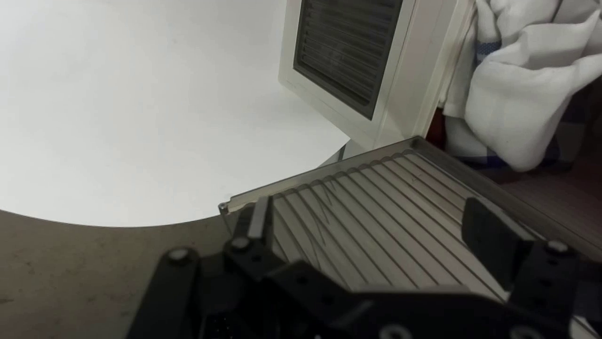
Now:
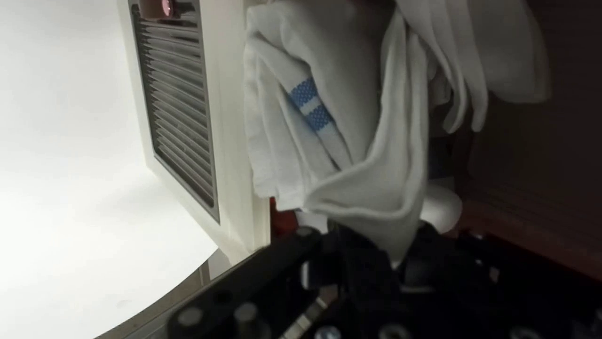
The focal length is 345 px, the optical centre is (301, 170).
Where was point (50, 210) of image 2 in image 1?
[201, 97]
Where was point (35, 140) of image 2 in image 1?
[207, 33]
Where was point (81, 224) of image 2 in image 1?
[218, 117]
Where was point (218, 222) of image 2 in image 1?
[369, 117]
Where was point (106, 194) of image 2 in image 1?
[242, 96]
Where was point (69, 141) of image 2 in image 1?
[230, 40]
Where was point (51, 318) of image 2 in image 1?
[177, 190]
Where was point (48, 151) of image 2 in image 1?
[213, 45]
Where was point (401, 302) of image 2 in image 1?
on the gripper
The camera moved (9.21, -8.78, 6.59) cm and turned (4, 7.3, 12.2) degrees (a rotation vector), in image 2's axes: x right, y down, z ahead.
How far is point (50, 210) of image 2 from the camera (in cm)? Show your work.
Same point in image 1: (201, 97)
Lens distortion: small
Corrected for the turn = (201, 97) rotated by (-4, -7.3, -12.2) degrees = (141, 147)
Shift in x = 141 − 50 = 91 px
Pixels from centre = 141 − 301 = -160 px
Depth = (focal length × move right − pixels from centre × move ahead) ÷ shift = (345 × 9.21 − (-160) × 6.59) ÷ 91 = (3177.45 − (-1054.4)) ÷ 91 = 4231.85 ÷ 91 = 46.5 cm
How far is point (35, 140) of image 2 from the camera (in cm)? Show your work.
Same point in image 1: (207, 33)
Lens distortion: small
Corrected for the turn = (207, 33) rotated by (-4, -7.3, -12.2) degrees = (135, 82)
Shift in x = 135 − 35 = 100 px
Pixels from centre = 135 − 301 = -166 px
Depth = (focal length × move right − pixels from centre × move ahead) ÷ shift = (345 × 9.21 − (-166) × 6.59) ÷ 100 = (3177.45 − (-1093.94)) ÷ 100 = 4271.39 ÷ 100 = 42.7 cm
